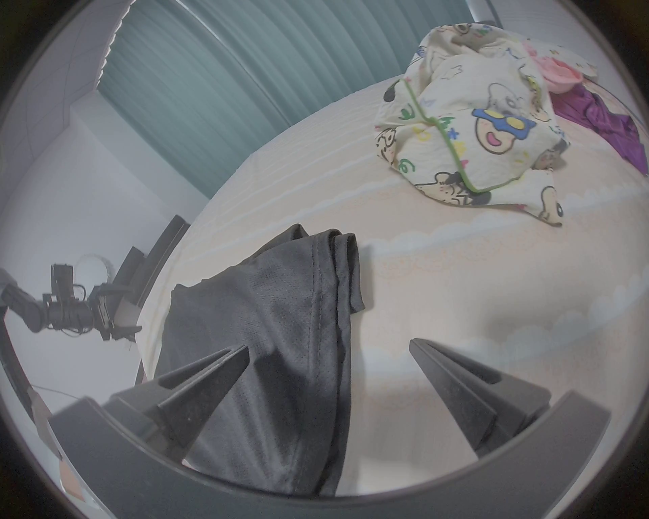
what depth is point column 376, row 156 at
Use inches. Point column 376, row 156 sits about 7.8 in away.
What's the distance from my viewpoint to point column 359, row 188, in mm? I'd estimate 178 mm.
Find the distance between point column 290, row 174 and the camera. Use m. Somewhere near 0.326 m.
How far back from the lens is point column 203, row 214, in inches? 28.4 in, roughly.
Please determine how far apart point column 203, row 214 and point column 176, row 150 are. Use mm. Approximately 1733 mm.
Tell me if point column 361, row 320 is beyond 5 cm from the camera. Yep.
